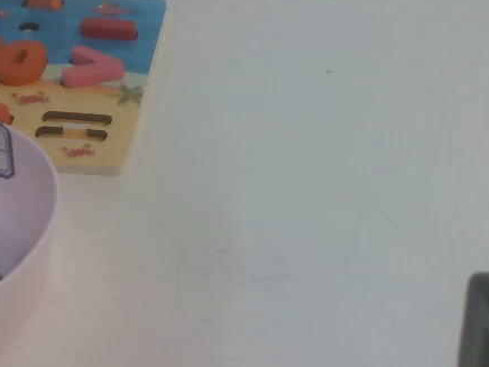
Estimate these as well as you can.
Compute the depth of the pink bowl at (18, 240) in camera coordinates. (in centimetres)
29.2 centimetres.

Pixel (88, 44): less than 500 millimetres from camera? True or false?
True.

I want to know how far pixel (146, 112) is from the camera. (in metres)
0.378 metres.

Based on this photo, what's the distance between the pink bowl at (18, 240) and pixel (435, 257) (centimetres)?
18.3 centimetres.

